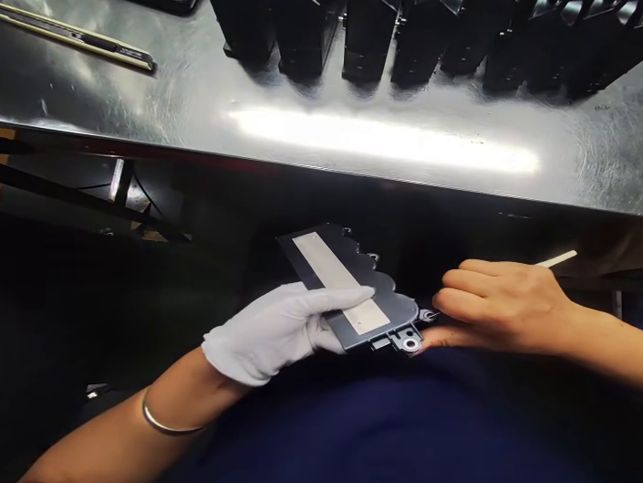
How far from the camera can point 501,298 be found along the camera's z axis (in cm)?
16.1

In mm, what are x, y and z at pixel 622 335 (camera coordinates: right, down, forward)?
(207, 85, 159)

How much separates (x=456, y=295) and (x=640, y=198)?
0.887 feet

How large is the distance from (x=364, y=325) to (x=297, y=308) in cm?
5.1

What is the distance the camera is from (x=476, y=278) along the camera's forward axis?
0.585 feet

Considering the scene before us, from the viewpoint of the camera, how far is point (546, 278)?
17.0 centimetres

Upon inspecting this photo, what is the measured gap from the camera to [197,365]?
0.205 m

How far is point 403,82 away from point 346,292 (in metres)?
0.266

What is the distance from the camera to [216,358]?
19.2 cm

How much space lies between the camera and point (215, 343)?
0.193 m

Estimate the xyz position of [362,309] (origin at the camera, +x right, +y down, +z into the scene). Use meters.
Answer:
(0.032, 0.069, 0.208)

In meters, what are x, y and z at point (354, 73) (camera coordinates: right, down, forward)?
(0.033, -0.194, 0.279)

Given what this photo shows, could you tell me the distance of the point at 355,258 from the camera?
0.256 meters

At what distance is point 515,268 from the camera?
0.570 feet

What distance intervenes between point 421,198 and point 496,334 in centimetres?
66.8

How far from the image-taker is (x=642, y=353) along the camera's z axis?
0.502 ft
